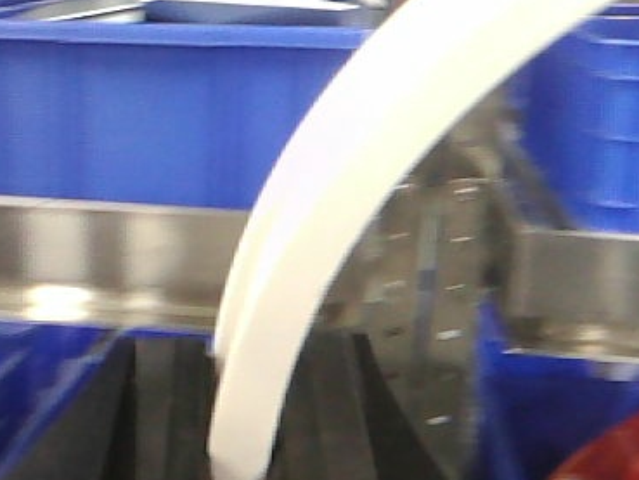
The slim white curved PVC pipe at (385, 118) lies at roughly 9 cm from the camera.
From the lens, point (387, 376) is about 77 cm away.
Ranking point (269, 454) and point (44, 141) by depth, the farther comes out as point (44, 141).
